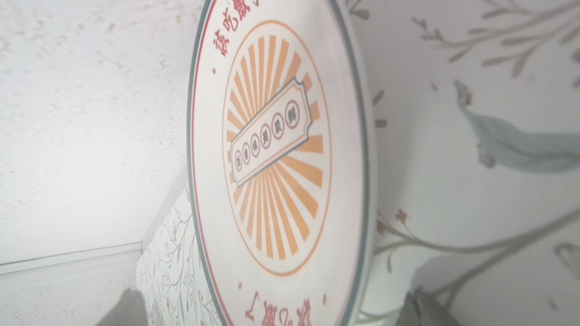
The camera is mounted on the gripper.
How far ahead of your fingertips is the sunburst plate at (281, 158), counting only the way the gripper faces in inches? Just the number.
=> 2.8
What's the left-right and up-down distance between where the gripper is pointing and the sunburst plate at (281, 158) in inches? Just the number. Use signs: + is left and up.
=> -0.1, +0.0
